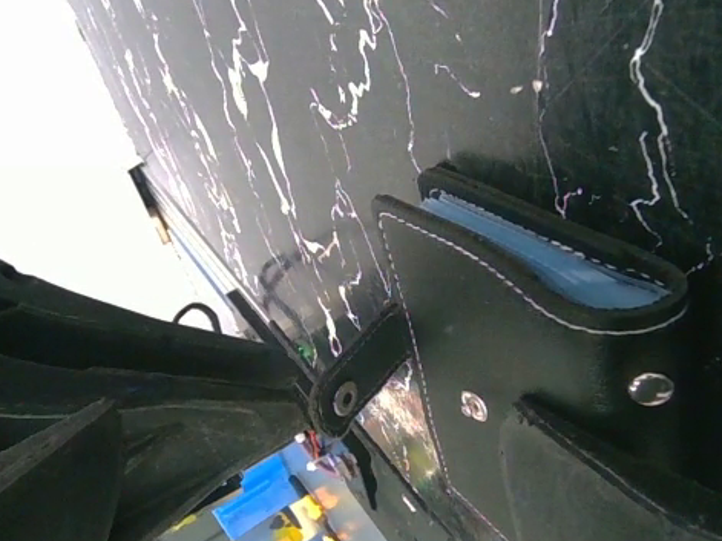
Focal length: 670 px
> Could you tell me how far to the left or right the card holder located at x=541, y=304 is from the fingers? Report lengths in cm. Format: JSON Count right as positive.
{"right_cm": 4.5}
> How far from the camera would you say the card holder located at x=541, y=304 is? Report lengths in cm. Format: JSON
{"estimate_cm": 11.1}
